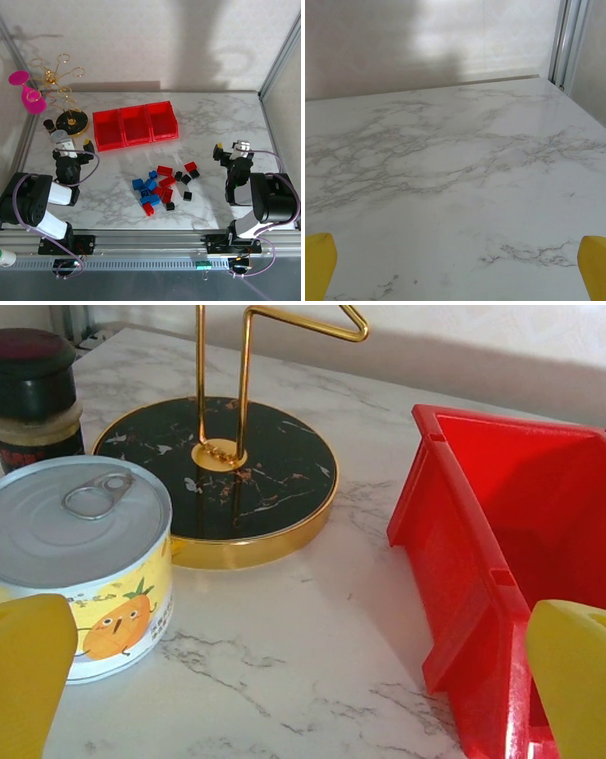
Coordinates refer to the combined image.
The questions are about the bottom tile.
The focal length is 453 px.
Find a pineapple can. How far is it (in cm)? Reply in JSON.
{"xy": [73, 540], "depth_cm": 16.5}
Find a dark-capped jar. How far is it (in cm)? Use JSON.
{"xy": [26, 391], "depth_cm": 18.5}
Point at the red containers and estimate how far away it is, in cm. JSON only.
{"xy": [505, 530], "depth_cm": 29.9}
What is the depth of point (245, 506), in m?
0.254
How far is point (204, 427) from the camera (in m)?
0.286
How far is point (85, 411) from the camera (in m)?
0.342
